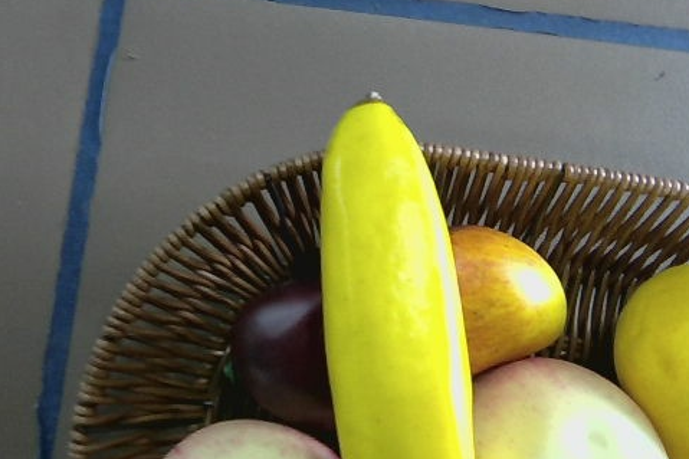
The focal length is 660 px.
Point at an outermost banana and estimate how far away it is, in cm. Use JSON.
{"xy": [399, 364], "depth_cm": 18.1}
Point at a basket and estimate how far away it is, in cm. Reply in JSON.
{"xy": [609, 228], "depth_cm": 25.8}
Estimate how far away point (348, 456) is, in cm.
18.9
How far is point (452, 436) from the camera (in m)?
0.180
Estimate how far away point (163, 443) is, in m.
0.261
